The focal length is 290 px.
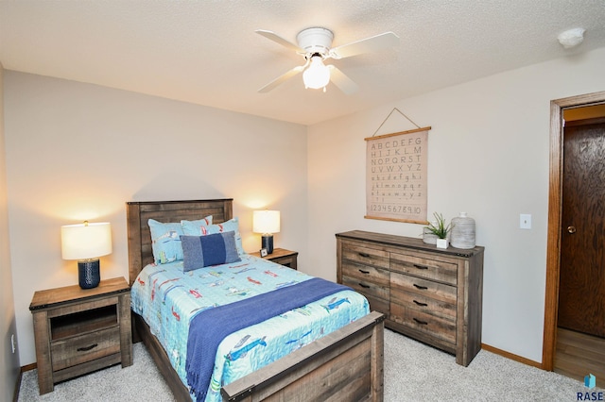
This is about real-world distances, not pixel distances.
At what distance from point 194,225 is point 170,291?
3.09ft

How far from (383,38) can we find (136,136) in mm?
2628

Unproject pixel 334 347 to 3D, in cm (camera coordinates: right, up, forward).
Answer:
(18, -83, 163)

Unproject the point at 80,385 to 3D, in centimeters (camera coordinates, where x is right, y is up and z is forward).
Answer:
(-173, -144, 224)

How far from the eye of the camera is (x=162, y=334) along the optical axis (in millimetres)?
2131

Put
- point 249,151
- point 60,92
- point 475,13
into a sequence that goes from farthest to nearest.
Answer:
1. point 249,151
2. point 60,92
3. point 475,13

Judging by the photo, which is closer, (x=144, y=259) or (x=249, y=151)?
(x=144, y=259)

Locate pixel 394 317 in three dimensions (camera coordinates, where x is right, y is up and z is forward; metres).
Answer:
(0.94, -1.20, 2.94)

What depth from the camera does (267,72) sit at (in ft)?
8.12

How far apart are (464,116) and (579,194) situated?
1479 millimetres

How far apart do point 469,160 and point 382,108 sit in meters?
1.20

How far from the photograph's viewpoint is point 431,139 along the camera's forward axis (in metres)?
3.04

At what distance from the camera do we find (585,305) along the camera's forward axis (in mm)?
2943

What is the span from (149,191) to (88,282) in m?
1.03

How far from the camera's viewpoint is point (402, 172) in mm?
3316

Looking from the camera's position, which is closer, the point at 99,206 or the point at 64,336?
the point at 64,336

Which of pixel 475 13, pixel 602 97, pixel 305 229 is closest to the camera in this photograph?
pixel 475 13

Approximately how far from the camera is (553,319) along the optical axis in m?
2.33

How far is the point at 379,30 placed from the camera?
1.84 m

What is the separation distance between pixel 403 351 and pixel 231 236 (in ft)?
6.59

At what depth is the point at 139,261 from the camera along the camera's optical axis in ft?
9.62

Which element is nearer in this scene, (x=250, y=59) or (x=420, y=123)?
(x=250, y=59)

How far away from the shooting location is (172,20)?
5.62 feet
